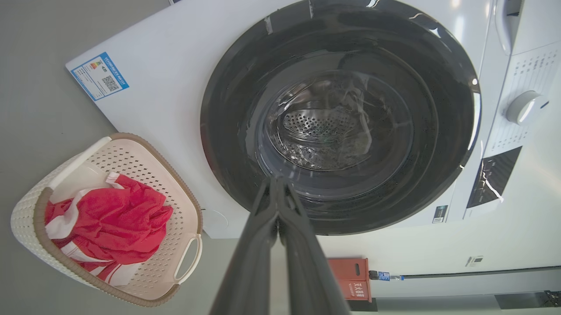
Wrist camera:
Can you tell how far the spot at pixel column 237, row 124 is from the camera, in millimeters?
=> Estimated at 390 millimeters.
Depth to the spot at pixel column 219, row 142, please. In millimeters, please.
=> 407 millimeters from the camera.
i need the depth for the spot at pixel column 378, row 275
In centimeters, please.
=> Around 155.1 centimeters.
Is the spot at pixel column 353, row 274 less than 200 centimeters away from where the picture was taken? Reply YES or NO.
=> YES
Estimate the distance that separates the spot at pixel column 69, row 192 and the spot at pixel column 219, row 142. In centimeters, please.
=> Best guess: 28.9 centimeters.
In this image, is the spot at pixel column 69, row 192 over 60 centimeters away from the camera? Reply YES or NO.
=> NO
